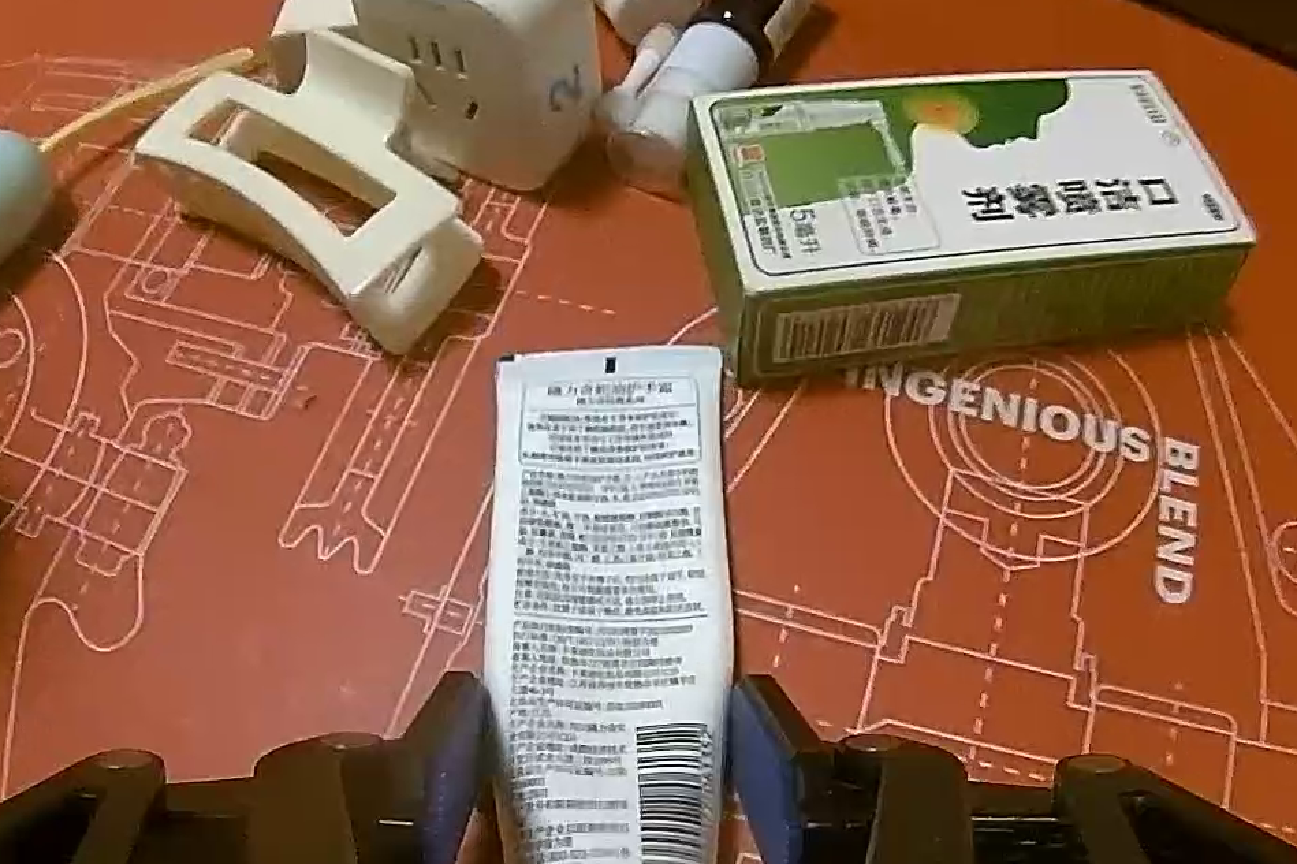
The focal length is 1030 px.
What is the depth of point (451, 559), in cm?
19.2
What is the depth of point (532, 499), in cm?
16.3
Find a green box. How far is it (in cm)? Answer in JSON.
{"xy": [921, 213], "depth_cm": 18.6}
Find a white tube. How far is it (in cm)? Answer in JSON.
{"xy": [610, 609], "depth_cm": 15.1}
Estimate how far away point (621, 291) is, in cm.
22.0
